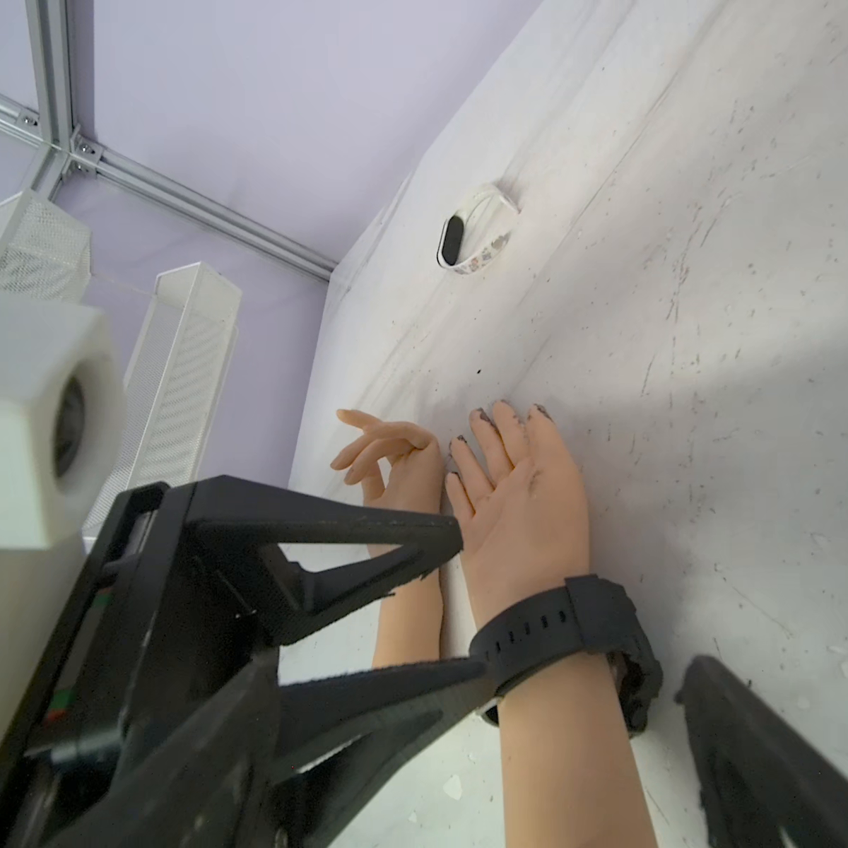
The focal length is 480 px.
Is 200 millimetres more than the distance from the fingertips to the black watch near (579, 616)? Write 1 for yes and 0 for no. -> 1
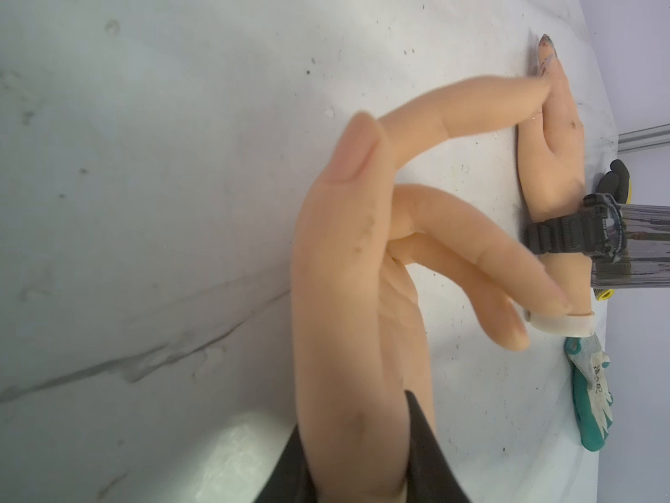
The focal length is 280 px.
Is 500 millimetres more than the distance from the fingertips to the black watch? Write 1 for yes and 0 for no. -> 1
